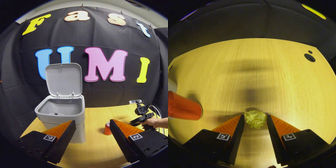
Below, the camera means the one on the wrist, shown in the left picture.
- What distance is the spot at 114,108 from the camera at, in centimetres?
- Around 71.1 centimetres
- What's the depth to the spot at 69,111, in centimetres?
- Around 45.8 centimetres
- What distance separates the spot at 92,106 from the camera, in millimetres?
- Around 750 millimetres
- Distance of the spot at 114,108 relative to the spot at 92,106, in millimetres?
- Around 232 millimetres
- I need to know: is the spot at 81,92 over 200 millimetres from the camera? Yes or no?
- Yes
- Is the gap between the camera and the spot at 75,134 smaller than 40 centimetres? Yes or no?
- Yes
